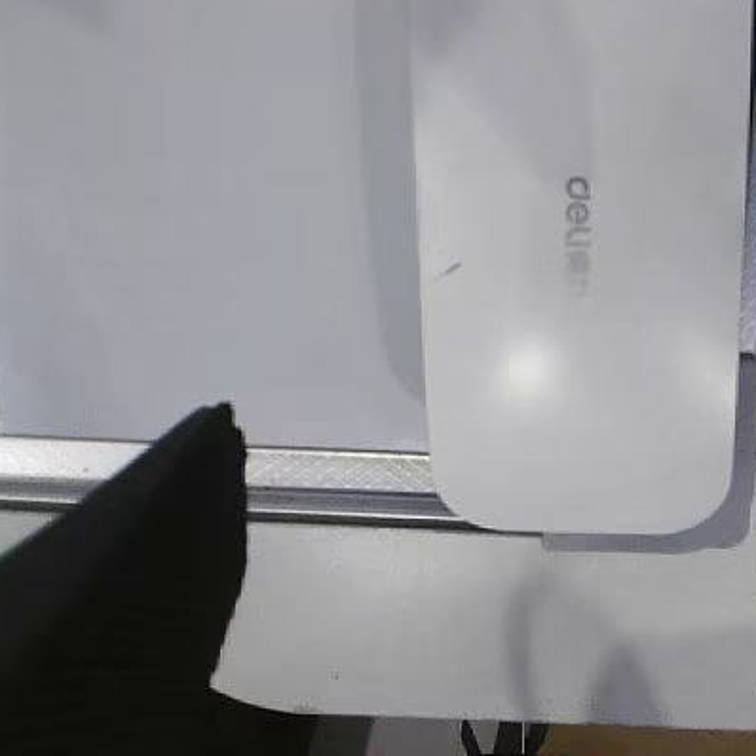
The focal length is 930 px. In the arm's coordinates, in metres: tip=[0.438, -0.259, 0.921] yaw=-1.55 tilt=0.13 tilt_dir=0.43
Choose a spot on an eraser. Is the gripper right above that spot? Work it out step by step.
Eraser: pixel (584, 185)
Going straight down, the gripper lands at: (514, 296)
Error right in the image ≈ 0.013 m
Error up in the image ≈ 0.021 m
Image right, in the arm's axes = (cos(yaw), sin(yaw)) = (cos(-1.55), sin(-1.55)) = (0.021, -1.000)
Image up, in the arm's axes = (-sin(yaw), cos(yaw)) = (1.000, 0.021)
Move = error right · image right + error up · image up = 0.013 · (0.021, -1.000) + 0.021 · (1.000, 0.021) = (0.021, -0.013) m
New position = tip + move = (0.438, -0.259) + (0.021, -0.013) = (0.459, -0.272) m
Length of the move = √(0.021² + (-0.013)²) = 0.025 m
Lined up (within 0.02 m)? 0.025 ≥ 0.02, so no
